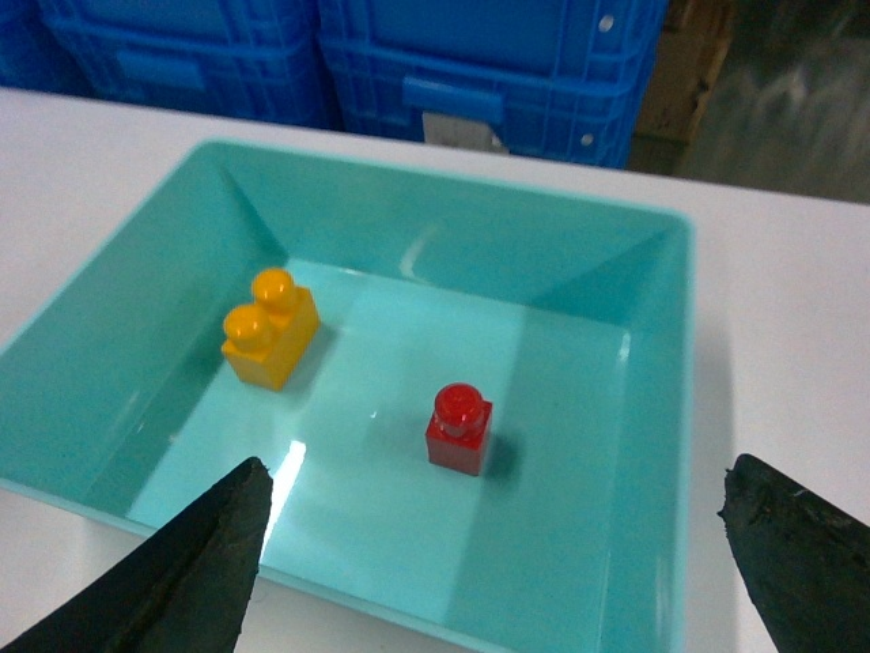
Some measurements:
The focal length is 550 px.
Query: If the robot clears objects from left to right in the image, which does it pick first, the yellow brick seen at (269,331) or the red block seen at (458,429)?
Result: the yellow brick
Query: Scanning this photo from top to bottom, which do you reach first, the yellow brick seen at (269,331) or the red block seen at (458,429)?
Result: the yellow brick
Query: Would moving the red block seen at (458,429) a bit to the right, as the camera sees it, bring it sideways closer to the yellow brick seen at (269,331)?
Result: no
